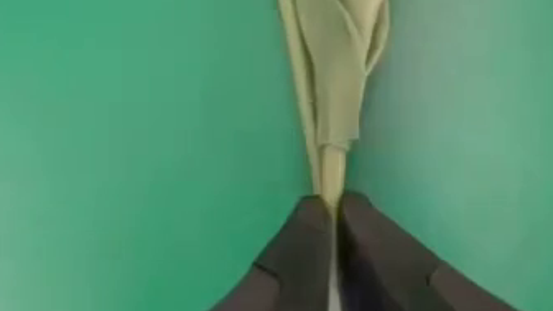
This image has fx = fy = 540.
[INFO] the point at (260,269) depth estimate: 0.07 m
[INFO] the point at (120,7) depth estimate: 0.12 m
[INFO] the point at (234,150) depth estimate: 0.11 m
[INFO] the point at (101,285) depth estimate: 0.12 m
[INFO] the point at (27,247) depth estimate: 0.12 m
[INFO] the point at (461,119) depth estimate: 0.11 m
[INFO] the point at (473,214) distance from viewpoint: 0.11 m
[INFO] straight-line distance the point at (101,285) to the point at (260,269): 0.06 m
